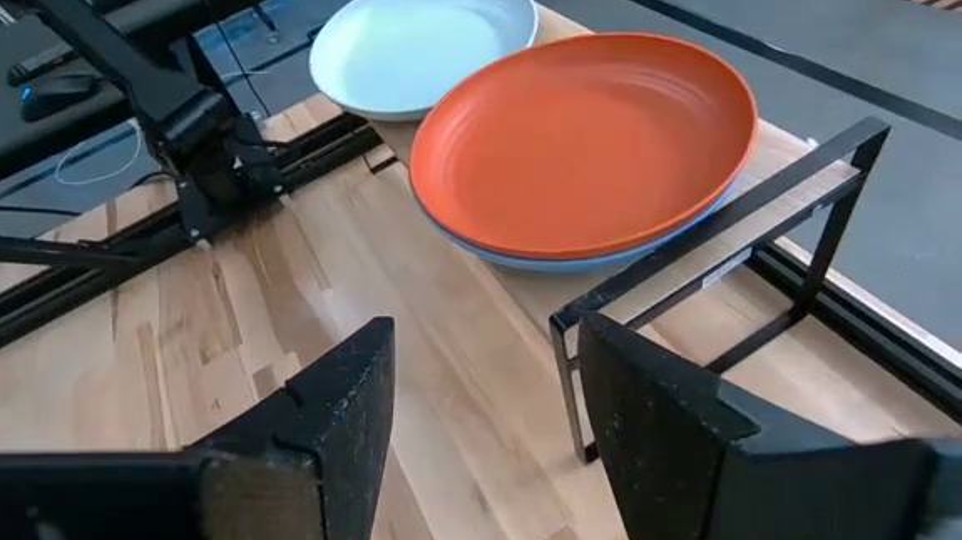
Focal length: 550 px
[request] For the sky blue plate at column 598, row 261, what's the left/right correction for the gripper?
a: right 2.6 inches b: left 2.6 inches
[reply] a: right 2.6 inches
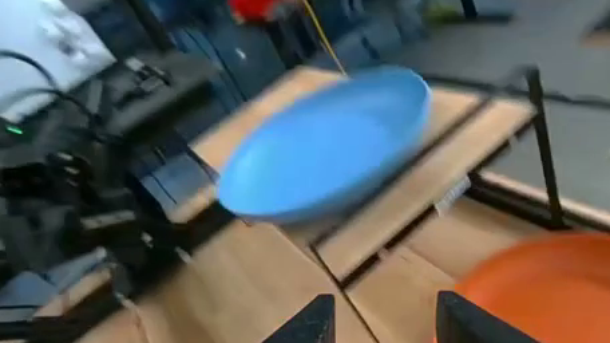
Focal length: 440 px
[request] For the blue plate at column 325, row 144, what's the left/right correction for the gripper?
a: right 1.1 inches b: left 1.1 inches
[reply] b: left 1.1 inches
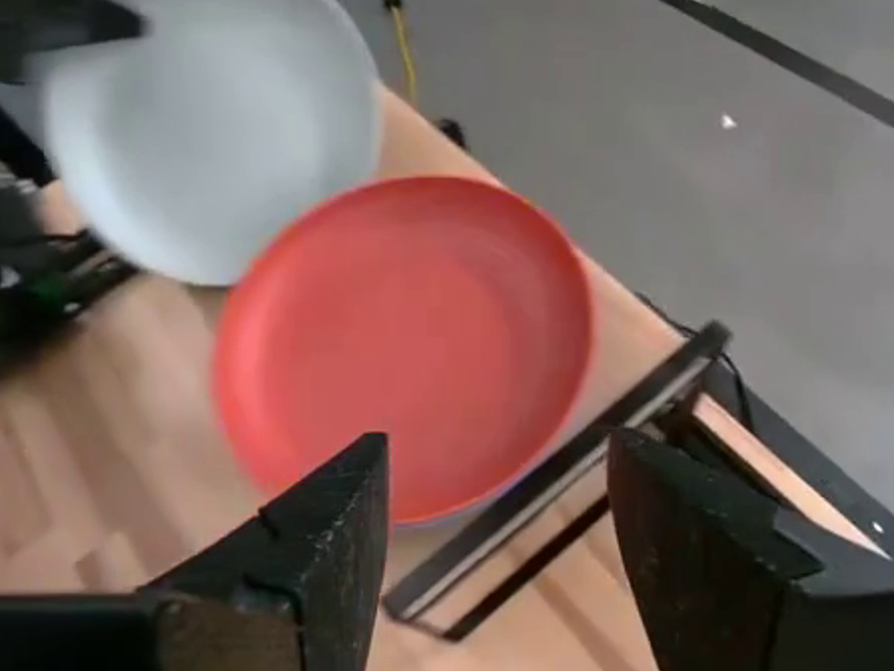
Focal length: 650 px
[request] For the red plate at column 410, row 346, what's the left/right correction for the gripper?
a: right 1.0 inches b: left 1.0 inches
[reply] b: left 1.0 inches
